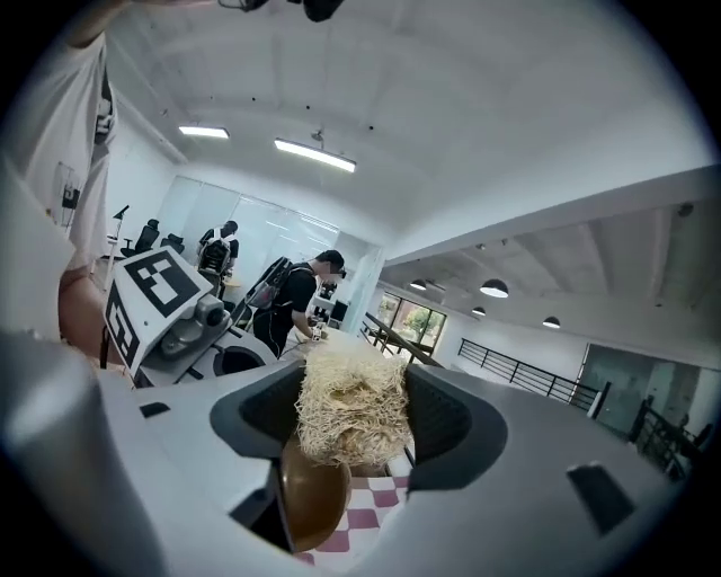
camera proximity the spot at pixel (241, 260) vs the spot at pixel (374, 310) ... The spot at pixel (241, 260)
the spot at pixel (411, 327) vs the spot at pixel (330, 125) closest ... The spot at pixel (330, 125)
d(the spot at pixel (347, 183), the spot at pixel (241, 260)) ... 9 feet
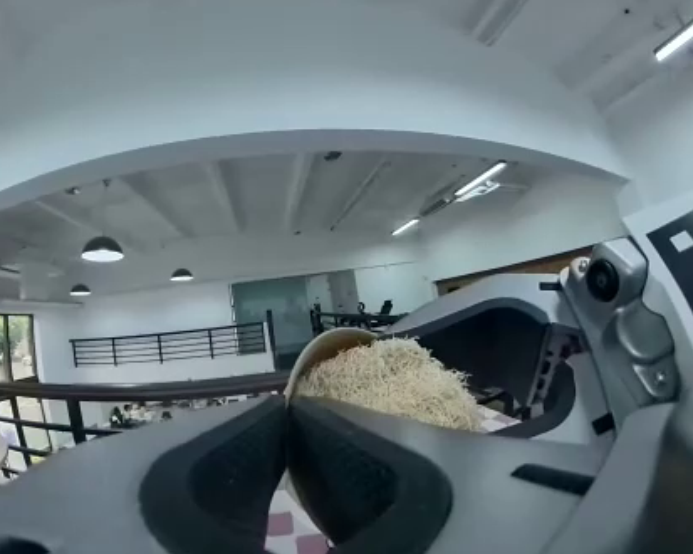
camera proximity the spot at pixel (145, 120) vs the spot at pixel (255, 343) ... The spot at pixel (145, 120)
the spot at pixel (79, 316) vs the spot at pixel (287, 128) closest ... The spot at pixel (287, 128)
d(the spot at pixel (79, 316), the spot at pixel (255, 343)) ... 17 feet
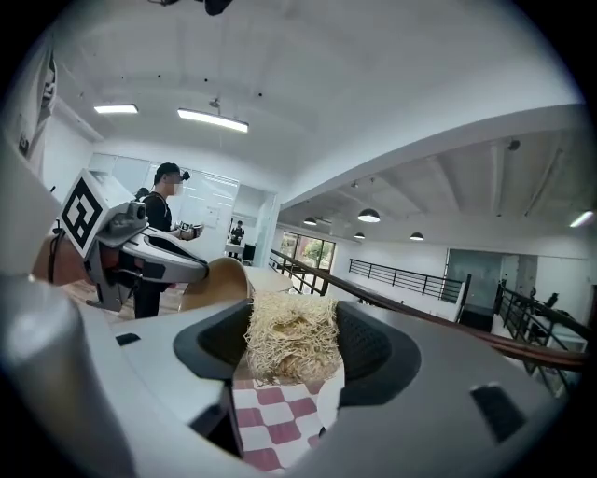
camera proximity the spot at pixel (171, 279) vs the spot at pixel (259, 133) ... The spot at pixel (171, 279)
the spot at pixel (216, 191) vs the spot at pixel (403, 199) closest ... The spot at pixel (216, 191)
d(the spot at pixel (180, 210), the spot at pixel (403, 199)) ... 22 feet
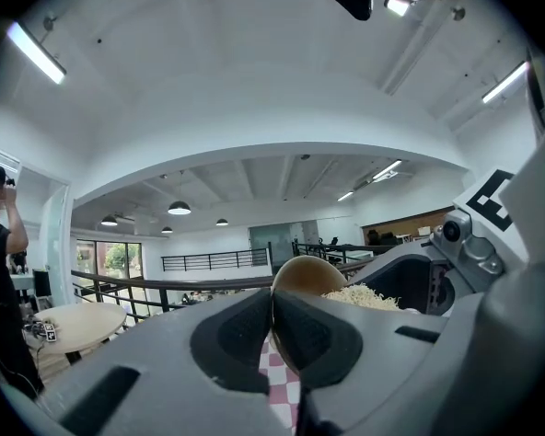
camera proximity the spot at pixel (184, 238) vs the spot at pixel (343, 131) ... The spot at pixel (343, 131)
the spot at pixel (263, 133) vs the spot at pixel (282, 158) closest ... The spot at pixel (263, 133)
d(the spot at pixel (263, 133), the spot at pixel (184, 238)) ... 24 feet
